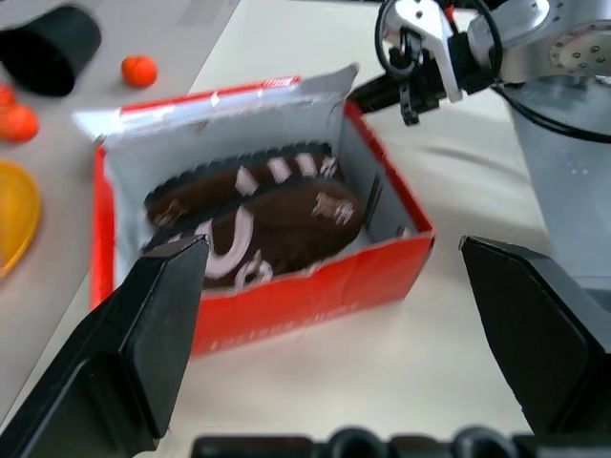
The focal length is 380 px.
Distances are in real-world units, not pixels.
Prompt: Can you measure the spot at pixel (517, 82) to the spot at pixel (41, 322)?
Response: The Euclidean distance from the spot at pixel (517, 82) to the spot at pixel (41, 322) measures 41.6 centimetres.

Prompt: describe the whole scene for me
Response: An open red box with a pale interior sits on a light tabletop, holding a pair of dark brown shoes or slippers with pink details. Two black gripper fingers reach in from the bottom corners, and part of another robot arm with black cables is at the top right. On the left there's a tipped black cup, some orange round items and part of a yellow dish.

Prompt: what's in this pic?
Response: A robot gripper's view of an open red shoebox with brown and pink footwear inside, on a light table with a few other items around it.

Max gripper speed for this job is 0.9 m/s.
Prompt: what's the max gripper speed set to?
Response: It's set to 0.9 m/s.

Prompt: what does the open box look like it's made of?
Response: It looks like cardboard, with a red printed outside.

